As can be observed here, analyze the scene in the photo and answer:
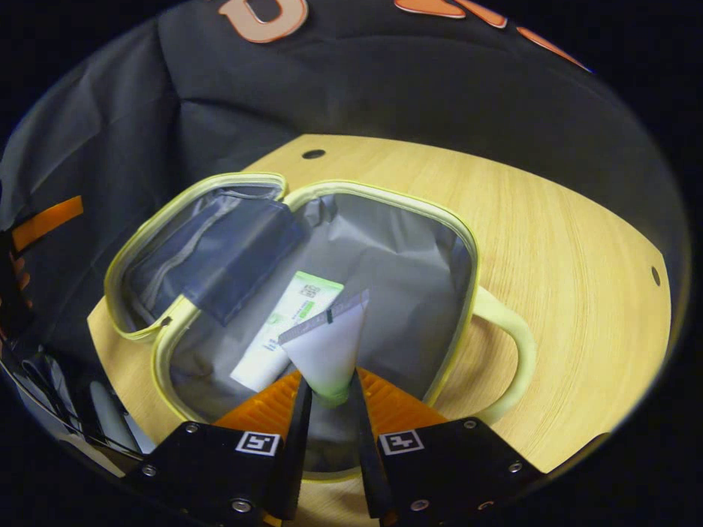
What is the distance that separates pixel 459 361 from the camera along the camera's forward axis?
19.6cm

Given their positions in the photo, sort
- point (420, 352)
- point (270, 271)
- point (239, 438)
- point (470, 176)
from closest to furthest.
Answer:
point (239, 438)
point (420, 352)
point (270, 271)
point (470, 176)

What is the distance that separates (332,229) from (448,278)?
0.481 ft

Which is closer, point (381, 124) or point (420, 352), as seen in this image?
point (420, 352)

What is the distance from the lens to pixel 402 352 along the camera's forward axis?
0.673ft

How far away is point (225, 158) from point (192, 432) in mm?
754

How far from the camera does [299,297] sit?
0.243 m

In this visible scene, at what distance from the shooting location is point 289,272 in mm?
260

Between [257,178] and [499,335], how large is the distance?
353 mm

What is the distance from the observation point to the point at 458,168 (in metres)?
0.389

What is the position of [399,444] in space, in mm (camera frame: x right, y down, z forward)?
(18, 66, 59)

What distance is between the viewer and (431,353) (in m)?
0.201

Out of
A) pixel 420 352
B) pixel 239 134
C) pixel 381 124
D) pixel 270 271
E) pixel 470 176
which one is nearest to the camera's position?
pixel 420 352

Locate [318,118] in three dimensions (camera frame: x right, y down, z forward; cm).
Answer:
(-6.6, -40.5, 50.5)

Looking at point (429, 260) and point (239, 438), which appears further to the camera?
point (429, 260)

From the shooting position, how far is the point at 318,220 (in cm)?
28.7

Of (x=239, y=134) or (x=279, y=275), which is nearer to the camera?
(x=279, y=275)

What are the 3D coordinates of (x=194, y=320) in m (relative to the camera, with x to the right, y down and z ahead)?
(-0.135, 0.054, 0.178)

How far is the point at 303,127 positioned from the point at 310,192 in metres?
0.431

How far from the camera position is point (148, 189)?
1.479 feet

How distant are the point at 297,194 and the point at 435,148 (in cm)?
35.2

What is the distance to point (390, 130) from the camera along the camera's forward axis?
481mm

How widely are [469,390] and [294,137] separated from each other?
2.343ft
